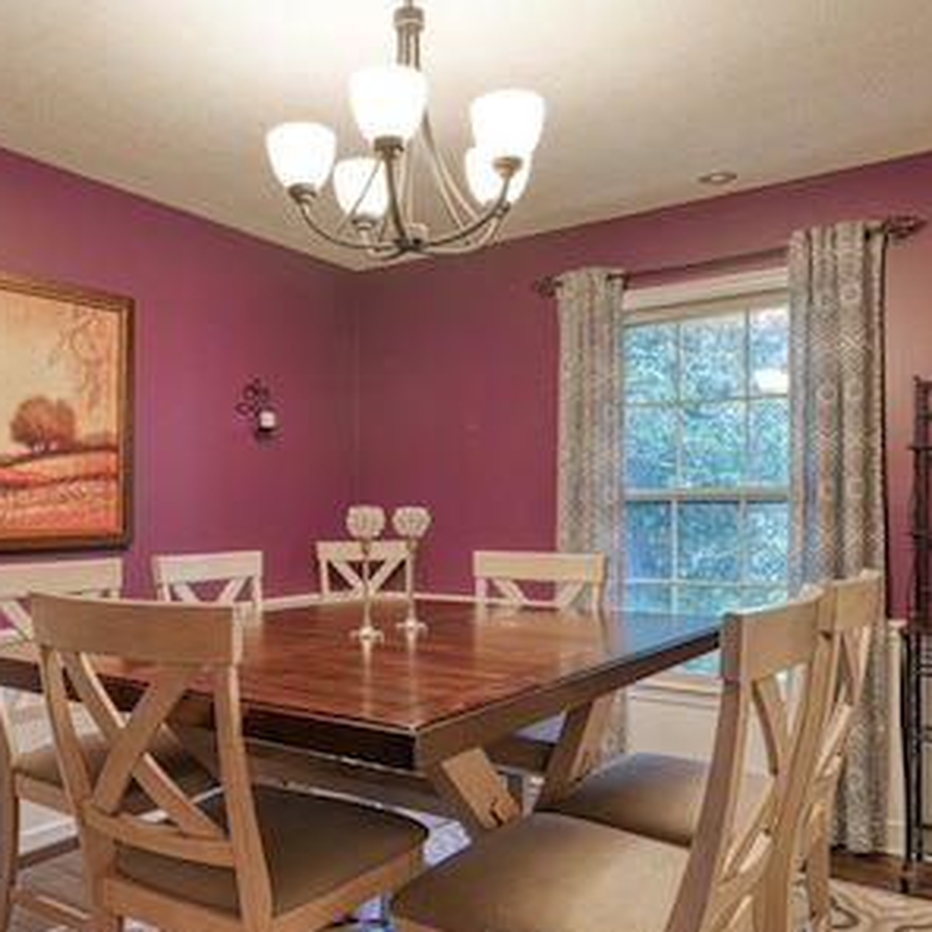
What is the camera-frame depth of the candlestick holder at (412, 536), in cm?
236.1
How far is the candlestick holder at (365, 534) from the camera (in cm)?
233.8
